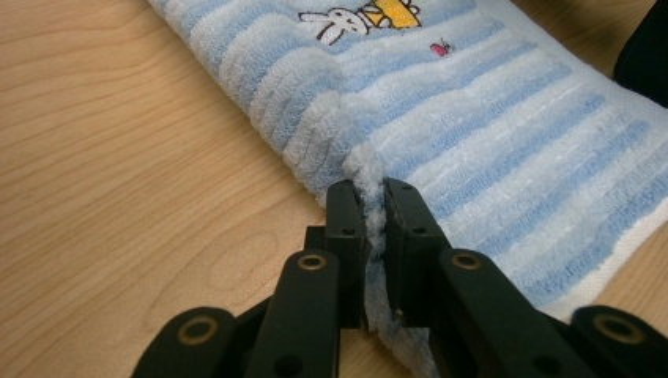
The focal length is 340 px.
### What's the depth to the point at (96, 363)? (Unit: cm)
About 9 centimeters.

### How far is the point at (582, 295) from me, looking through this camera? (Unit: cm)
About 10 centimeters.

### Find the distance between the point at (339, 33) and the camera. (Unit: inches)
About 5 inches.

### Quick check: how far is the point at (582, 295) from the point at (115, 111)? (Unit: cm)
About 17 centimeters.

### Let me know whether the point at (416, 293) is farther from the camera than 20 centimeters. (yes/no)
No.

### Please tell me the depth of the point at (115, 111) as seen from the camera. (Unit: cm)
About 13 centimeters.

